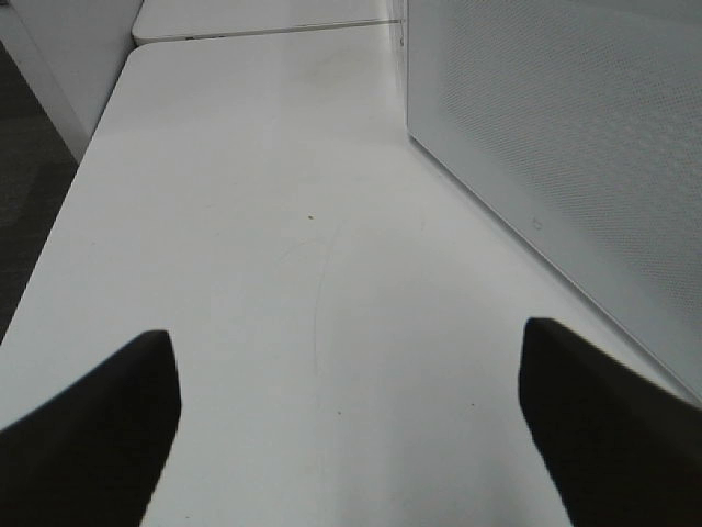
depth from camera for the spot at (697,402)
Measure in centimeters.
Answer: 36.2 cm
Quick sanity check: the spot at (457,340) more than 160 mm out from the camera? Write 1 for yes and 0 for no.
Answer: 1
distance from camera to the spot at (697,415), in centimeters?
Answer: 8.0 cm
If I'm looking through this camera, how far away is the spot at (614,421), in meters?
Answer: 0.084 m
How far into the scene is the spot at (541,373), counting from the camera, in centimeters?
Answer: 11.0 cm
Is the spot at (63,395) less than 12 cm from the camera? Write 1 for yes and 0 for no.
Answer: 1
